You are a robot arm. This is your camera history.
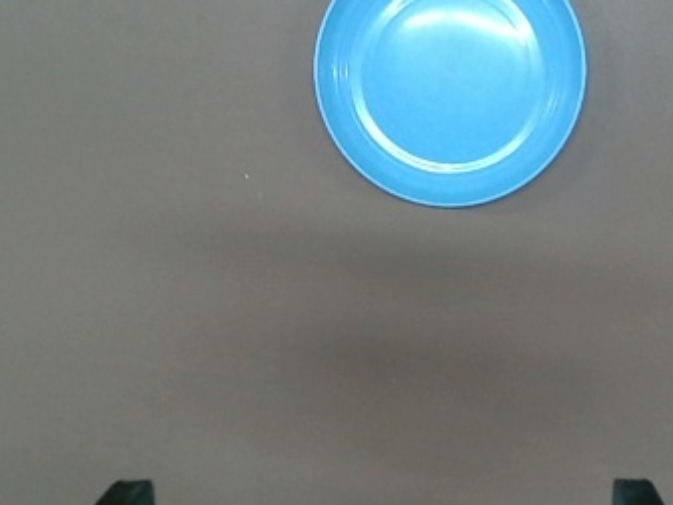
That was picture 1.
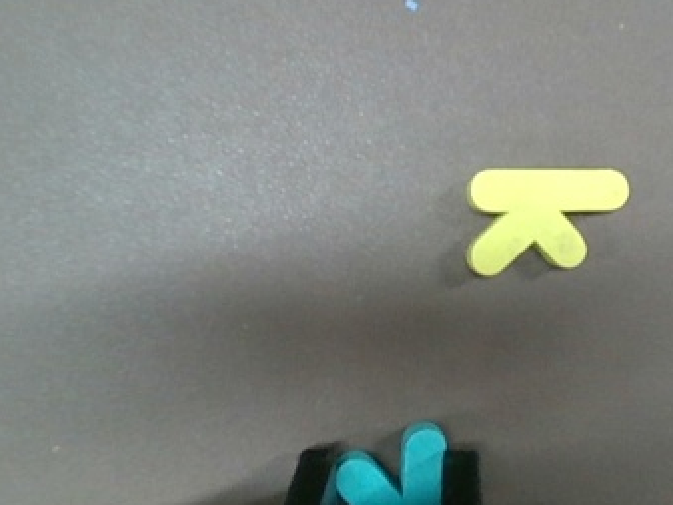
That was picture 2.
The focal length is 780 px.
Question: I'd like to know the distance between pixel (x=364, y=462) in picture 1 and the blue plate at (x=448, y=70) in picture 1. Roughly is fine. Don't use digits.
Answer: Thirty-two centimetres

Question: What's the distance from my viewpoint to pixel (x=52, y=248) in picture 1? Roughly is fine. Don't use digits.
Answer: Sixty-five centimetres

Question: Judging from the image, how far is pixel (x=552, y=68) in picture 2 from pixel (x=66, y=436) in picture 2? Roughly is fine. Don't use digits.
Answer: Thirteen centimetres

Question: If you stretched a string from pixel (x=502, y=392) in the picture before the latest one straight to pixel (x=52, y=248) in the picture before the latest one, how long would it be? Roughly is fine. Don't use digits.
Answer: Thirty-eight centimetres

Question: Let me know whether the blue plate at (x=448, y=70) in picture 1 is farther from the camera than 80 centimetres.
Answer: No

